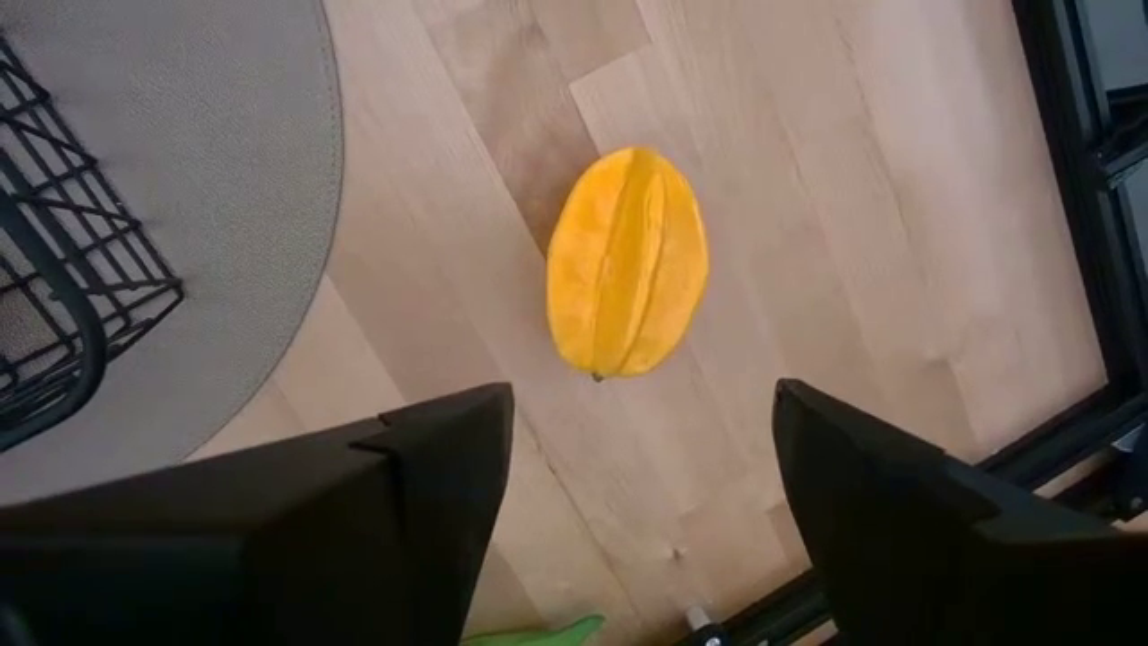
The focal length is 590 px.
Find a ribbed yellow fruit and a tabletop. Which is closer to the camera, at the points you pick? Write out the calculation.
Ribbed yellow fruit: at (626, 264), depth ≈ 23.8 cm
Tabletop: at (861, 214), depth ≈ 31.9 cm
Comparison: 23.8 < 31.9
Closer to the camera: ribbed yellow fruit
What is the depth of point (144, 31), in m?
0.235
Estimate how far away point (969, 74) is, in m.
0.315
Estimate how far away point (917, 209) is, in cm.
32.5
